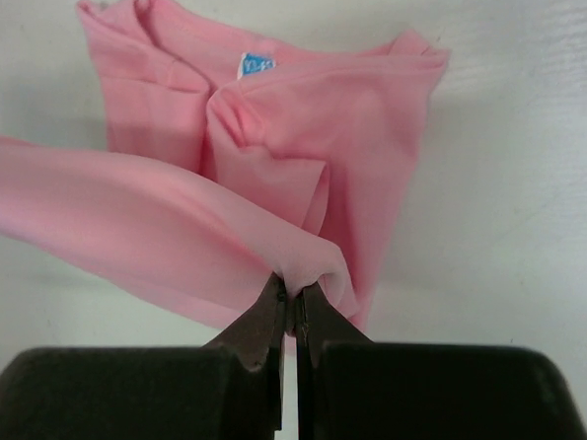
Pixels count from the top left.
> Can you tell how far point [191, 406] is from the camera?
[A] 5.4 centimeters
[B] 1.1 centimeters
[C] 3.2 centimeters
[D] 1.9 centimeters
C
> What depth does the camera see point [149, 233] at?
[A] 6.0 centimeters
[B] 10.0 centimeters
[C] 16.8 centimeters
C
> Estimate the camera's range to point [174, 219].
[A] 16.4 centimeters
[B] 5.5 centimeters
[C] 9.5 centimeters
A
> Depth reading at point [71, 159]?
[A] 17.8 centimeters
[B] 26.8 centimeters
A
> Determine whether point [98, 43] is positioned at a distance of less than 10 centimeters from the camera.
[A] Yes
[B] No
B
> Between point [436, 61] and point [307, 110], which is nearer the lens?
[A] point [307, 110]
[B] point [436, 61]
B
